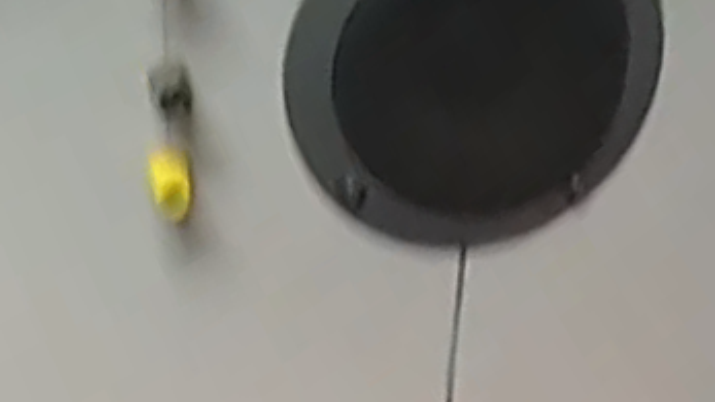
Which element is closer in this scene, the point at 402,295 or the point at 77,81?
the point at 77,81

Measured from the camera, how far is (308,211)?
0.420 m

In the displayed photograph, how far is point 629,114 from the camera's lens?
436mm

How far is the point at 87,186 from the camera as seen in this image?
0.403m

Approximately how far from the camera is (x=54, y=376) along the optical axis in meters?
0.436

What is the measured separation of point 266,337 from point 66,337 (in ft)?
0.217

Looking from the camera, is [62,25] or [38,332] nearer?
[62,25]

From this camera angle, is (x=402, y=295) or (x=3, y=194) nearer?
(x=3, y=194)

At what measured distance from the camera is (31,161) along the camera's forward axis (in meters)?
0.395

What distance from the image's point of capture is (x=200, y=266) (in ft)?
1.388

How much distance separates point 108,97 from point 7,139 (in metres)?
0.033

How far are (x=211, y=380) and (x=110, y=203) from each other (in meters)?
0.079

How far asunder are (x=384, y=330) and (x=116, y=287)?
94 mm

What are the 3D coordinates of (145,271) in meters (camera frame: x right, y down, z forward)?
(-0.069, 0.023, 0.422)

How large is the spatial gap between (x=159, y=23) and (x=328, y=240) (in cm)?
9.4

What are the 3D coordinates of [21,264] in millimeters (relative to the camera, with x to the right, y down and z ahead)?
(-106, 20, 413)

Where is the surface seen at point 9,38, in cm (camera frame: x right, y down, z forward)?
(-10.0, -4.7, 37.3)

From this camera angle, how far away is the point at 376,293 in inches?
17.43

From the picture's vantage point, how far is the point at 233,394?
45.4cm

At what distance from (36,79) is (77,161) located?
3.0 centimetres

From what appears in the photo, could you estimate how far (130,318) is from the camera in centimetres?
43.1
